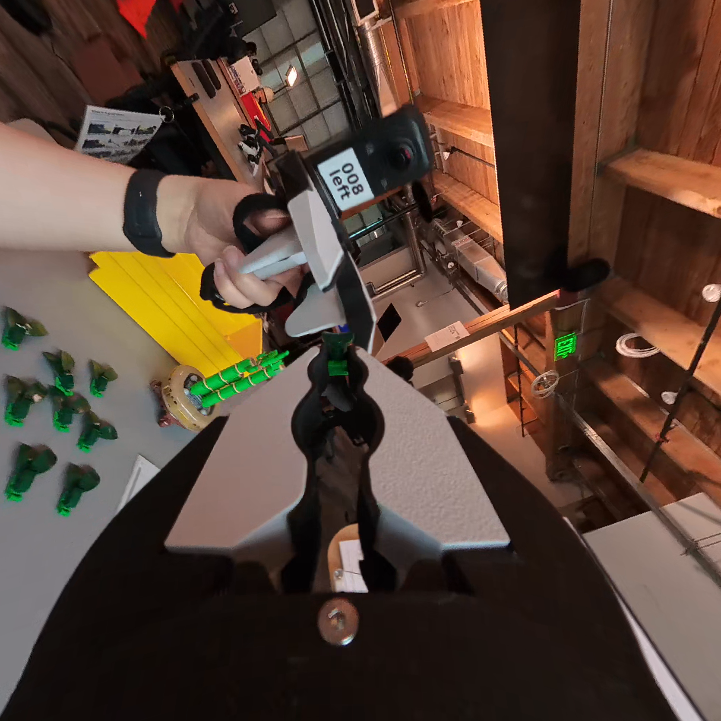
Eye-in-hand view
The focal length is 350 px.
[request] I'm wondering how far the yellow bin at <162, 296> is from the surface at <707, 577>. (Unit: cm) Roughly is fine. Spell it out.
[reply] five hundred eight centimetres
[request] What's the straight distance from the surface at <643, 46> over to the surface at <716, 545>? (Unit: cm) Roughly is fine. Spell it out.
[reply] four hundred thirty-six centimetres
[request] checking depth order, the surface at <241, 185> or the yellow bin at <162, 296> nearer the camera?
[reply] the surface at <241, 185>
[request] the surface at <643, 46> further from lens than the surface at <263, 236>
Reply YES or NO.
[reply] YES
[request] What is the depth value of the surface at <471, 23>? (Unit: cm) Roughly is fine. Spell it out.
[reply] four hundred twenty-nine centimetres
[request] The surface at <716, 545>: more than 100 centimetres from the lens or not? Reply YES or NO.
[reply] YES
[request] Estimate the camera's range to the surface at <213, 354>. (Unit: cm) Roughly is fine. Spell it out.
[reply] fifty-eight centimetres
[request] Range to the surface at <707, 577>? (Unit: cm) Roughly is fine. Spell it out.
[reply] three hundred thirty-eight centimetres
